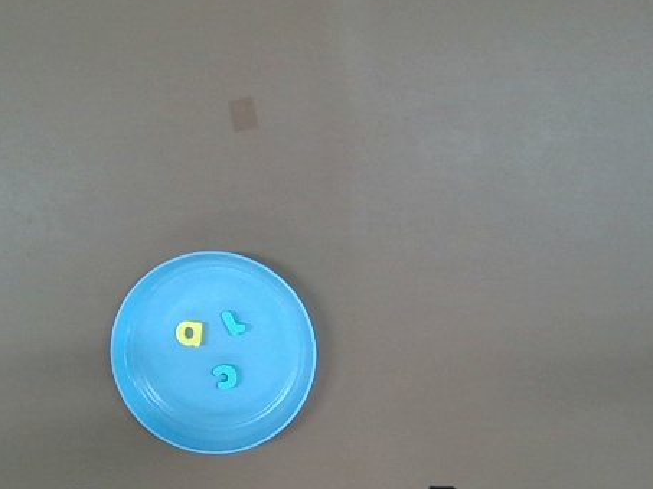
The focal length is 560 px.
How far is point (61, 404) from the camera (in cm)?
57.2
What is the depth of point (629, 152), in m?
0.534
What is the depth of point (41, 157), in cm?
54.3
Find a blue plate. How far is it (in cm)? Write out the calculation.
Pixel: (212, 335)
Edge pixels: (111, 352), (316, 352)
Size in the image = 316 − 111 = 205 px
True size ≈ 19.8 cm
Distance from the camera = focal length × true size / size in the image = 560 × 19.8 / 205 = 54.1 cm
